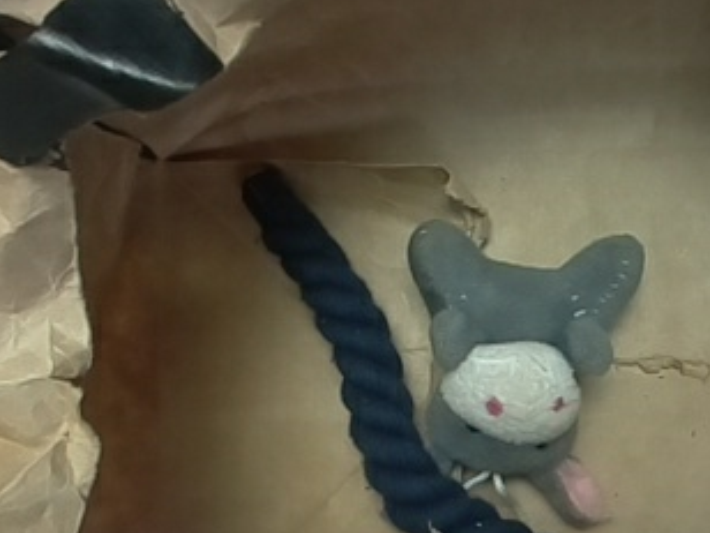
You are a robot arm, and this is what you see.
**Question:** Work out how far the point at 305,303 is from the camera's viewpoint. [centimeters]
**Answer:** 22.4 cm

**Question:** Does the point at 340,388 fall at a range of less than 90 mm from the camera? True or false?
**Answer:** False

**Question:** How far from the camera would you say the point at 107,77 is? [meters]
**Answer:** 0.124 m

